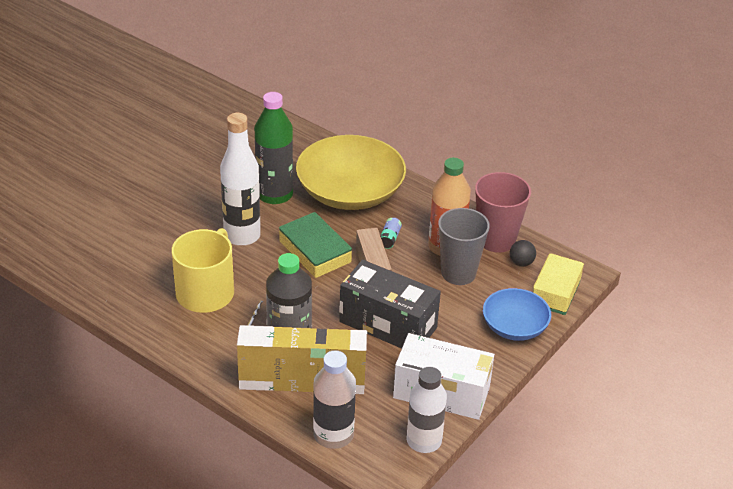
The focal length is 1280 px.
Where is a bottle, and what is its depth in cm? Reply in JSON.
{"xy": [274, 151], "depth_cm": 208.5}
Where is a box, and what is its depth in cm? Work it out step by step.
Pixel: (388, 304)
Opposite edges: (340, 286), (437, 326)
Apparent span = √((437 − 340)² + (326 − 286)²) = 105 px
True span ≈ 15.9 cm
Distance = focal length × true span / apparent span = 1280 × 15.9 / 105 = 193.8 cm
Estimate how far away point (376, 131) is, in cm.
343.7
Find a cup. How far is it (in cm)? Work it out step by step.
Pixel: (461, 244)
Opposite edges: (463, 208), (463, 284)
Apparent span = 284 − 208 = 76 px
True span ≈ 12.0 cm
Distance = focal length × true span / apparent span = 1280 × 12.0 / 76 = 202.1 cm
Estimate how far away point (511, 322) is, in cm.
195.7
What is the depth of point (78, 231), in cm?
209.1
